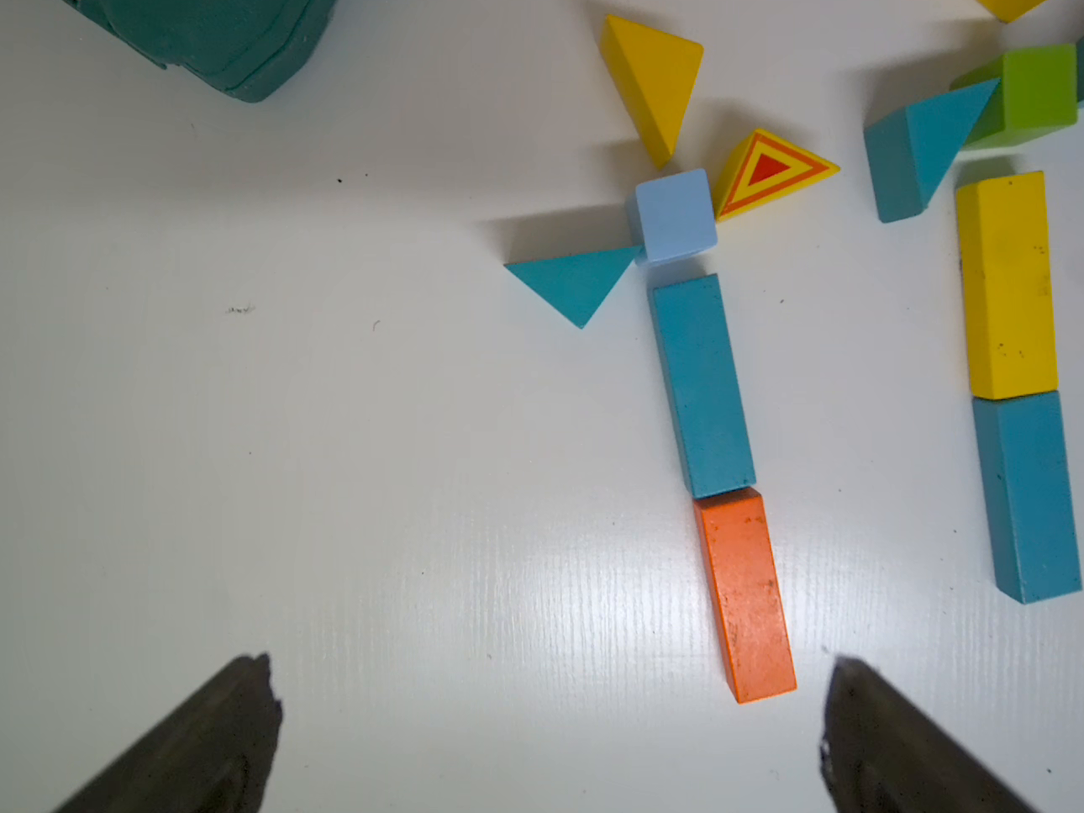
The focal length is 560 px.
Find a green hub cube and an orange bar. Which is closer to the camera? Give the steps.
Green hub cube: pixel (1030, 109), depth ≈ 22.6 cm
Orange bar: pixel (733, 526), depth ≈ 25.3 cm
Compare the depths: 22.6 < 25.3
Closer: green hub cube
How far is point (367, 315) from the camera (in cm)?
25.9
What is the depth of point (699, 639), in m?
0.273
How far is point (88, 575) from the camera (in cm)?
26.6
